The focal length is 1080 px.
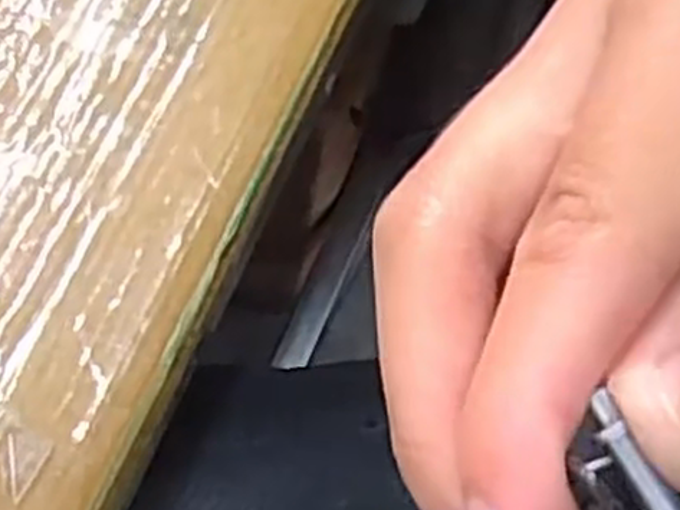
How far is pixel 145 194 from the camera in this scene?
226 mm

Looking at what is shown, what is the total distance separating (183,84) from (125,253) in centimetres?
4.3

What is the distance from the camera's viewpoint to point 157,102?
0.23 m

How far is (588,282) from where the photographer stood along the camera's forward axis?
119 mm

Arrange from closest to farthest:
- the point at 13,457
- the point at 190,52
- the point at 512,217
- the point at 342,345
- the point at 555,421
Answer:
the point at 555,421
the point at 512,217
the point at 13,457
the point at 190,52
the point at 342,345

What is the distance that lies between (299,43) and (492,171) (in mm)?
121

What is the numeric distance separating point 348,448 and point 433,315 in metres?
0.26

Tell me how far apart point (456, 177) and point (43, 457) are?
0.11m

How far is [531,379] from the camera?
0.12 meters

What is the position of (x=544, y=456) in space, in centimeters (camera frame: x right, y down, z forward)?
(2.1, 2.1, 11.5)

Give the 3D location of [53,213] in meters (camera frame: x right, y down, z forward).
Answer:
(-0.059, -0.009, 0.221)

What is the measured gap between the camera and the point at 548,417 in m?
0.12

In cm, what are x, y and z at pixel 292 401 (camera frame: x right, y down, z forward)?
(-1.8, 5.5, 40.3)

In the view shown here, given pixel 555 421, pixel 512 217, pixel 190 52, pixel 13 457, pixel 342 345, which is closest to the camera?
pixel 555 421

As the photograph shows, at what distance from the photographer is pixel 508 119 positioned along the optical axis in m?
0.14

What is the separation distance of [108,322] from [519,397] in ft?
0.38

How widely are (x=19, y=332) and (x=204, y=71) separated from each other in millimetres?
72

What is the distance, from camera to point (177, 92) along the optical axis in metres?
0.24

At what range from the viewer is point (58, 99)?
0.23 m

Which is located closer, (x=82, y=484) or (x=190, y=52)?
(x=82, y=484)

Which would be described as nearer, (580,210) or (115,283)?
(580,210)

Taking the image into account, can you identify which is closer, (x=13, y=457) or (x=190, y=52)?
(x=13, y=457)

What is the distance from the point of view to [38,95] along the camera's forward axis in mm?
231
